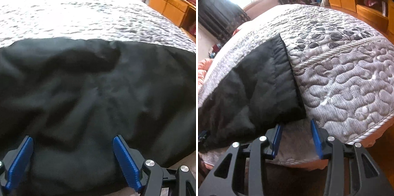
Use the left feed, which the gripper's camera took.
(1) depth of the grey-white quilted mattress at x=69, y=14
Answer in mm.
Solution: 328 mm
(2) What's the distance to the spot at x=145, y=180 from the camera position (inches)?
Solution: 2.6 in
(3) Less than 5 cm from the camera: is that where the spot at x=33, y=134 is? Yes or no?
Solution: no
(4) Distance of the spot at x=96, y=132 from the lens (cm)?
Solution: 13.7 cm
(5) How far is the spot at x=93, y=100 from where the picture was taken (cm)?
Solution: 15.1 cm
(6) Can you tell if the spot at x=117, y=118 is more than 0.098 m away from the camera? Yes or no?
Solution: yes
